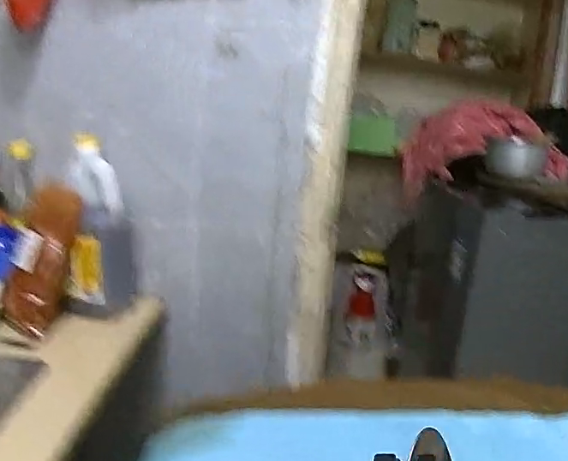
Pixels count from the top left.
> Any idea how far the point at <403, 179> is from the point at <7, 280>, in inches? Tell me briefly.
approx 63.6 in
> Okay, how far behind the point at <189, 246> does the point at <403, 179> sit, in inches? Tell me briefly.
48.4 in.
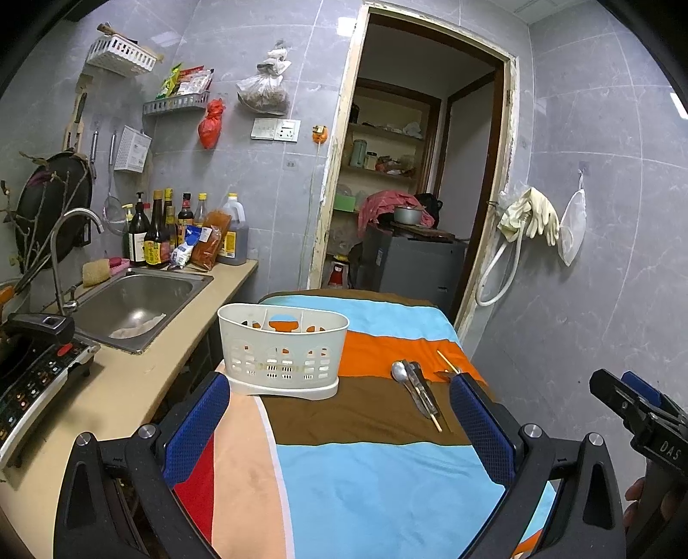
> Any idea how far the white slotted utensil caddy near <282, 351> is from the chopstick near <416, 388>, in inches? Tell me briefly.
approx 10.1 in
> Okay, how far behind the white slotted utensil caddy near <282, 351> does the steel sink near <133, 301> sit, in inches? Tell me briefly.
13.4 in.
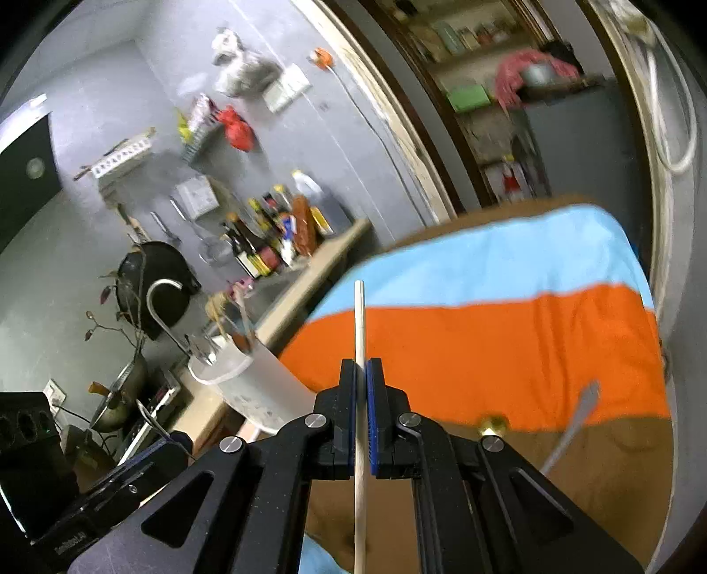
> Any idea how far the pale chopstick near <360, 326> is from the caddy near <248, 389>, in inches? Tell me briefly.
approx 6.6 in
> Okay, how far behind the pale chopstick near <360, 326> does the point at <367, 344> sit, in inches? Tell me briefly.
8.8 in.
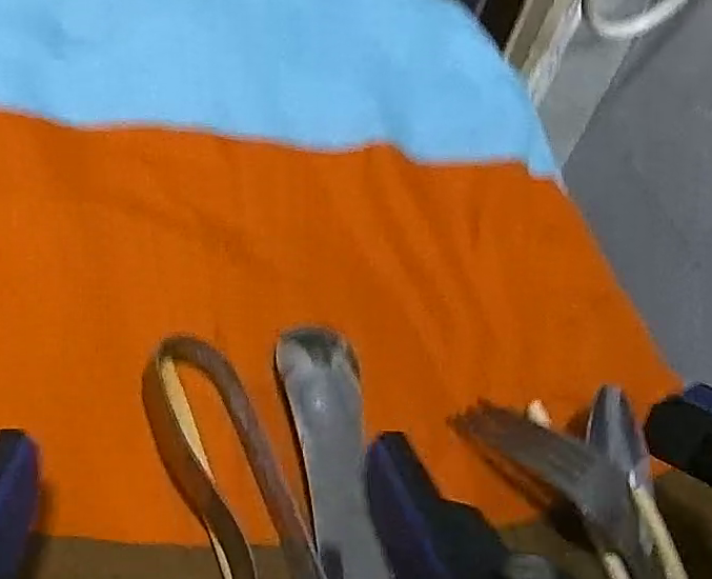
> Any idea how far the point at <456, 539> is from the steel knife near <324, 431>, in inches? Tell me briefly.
approx 2.9 in
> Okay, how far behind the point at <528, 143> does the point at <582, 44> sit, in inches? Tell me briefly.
18.9 in.
